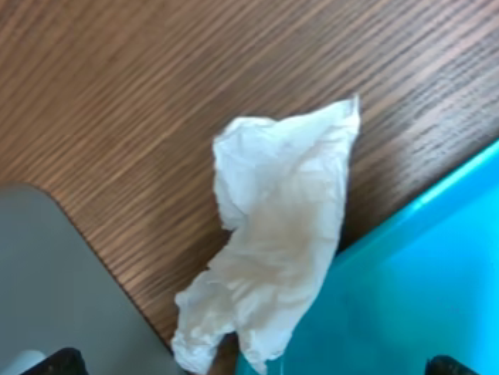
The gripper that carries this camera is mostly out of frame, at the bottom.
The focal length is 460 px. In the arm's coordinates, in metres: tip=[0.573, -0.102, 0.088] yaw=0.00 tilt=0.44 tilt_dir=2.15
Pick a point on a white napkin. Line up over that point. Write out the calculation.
White napkin: at (281, 159)
Going straight down, the gripper lands at: (300, 294)
Offset right in the picture ≈ -0.012 m
Offset up in the picture ≈ 0.046 m
Picture right, in the arm's axes = (cos(yaw), sin(yaw)) = (cos(0.00), sin(0.00)) = (1.000, 0.000)
Picture up, in the arm's axes = (-sin(yaw), cos(yaw)) = (0.000, 1.000)
Move = offset right · picture right + offset up · picture up = -0.012 · (1.000, 0.000) + 0.046 · (0.000, 1.000) = (-0.012, 0.046) m
Goal = tip + move = (0.573, -0.102) + (-0.012, 0.046) = (0.561, -0.056) m
Distance to move = √((-0.012)² + 0.046²) = 0.048 m
Lined up before moving (within 0.02 m)? 0.048 ≥ 0.02, so no
